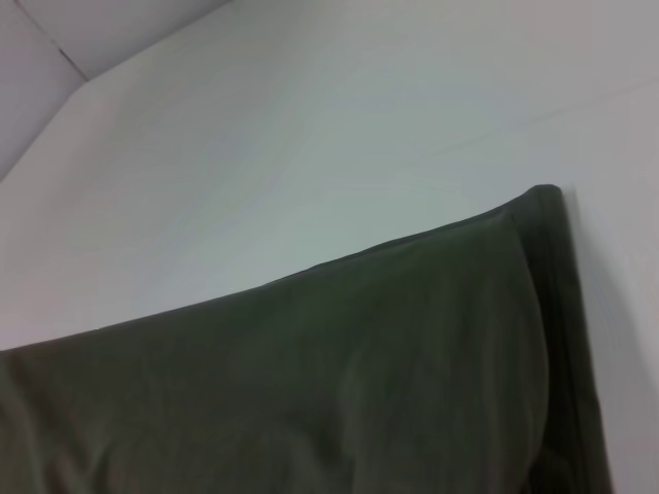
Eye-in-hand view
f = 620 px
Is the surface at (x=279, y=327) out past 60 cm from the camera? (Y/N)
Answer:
N
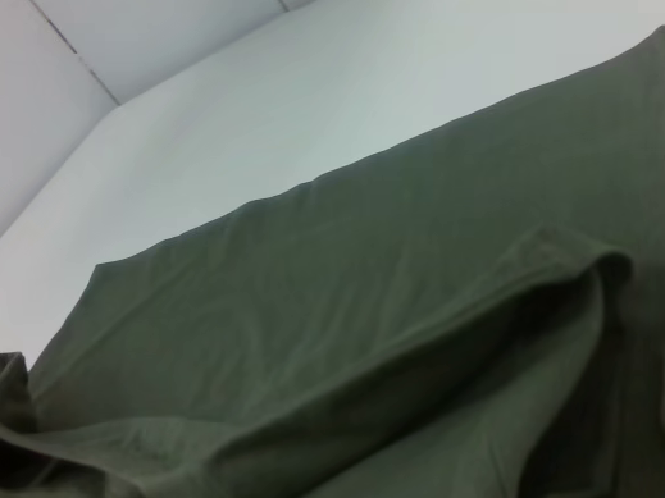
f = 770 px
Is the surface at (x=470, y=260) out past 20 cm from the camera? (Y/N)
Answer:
Y
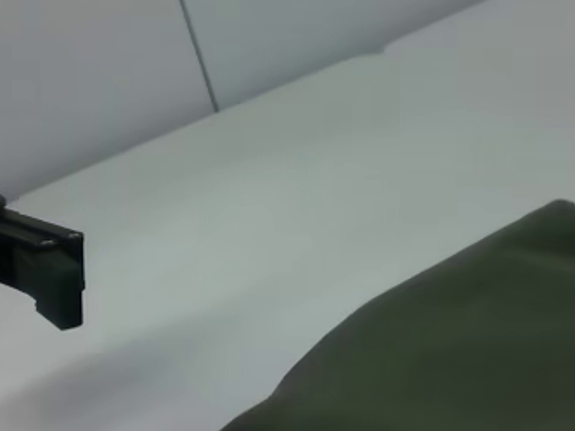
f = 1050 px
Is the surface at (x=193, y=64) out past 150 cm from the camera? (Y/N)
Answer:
N
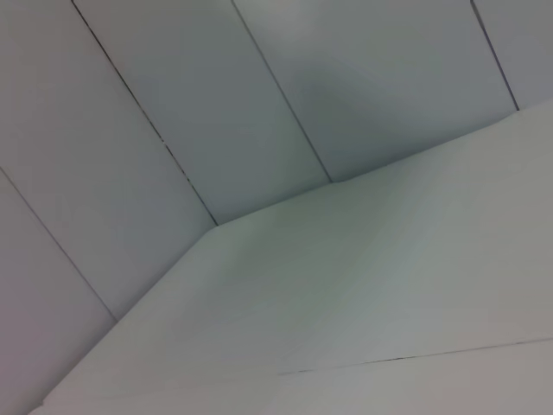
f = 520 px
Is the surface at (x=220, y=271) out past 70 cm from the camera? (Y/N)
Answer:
Y
